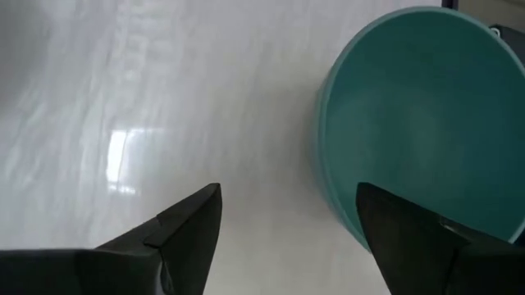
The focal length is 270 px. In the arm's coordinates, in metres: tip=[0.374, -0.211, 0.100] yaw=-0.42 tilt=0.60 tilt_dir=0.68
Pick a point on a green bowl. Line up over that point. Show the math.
Green bowl: pixel (420, 124)
Where the gripper would land: (247, 196)
Gap right in the image ≈ 0.129 m
Gap up in the image ≈ 0.054 m
Image right, in the arm's axes = (cos(yaw), sin(yaw)) = (cos(-0.42), sin(-0.42)) = (0.913, -0.408)
Image up, in the arm's axes = (-sin(yaw), cos(yaw)) = (0.408, 0.913)
Move = gap right × image right + gap up × image up = 0.129 × (0.913, -0.408) + 0.054 × (0.408, 0.913) = (0.140, -0.003) m
Goal = tip + move = (0.374, -0.211) + (0.140, -0.003) = (0.514, -0.214) m
Distance to move = √(0.140² + (-0.003)²) = 0.140 m
Lined up before moving (within 0.02 m)? 0.140 ≥ 0.02, so no
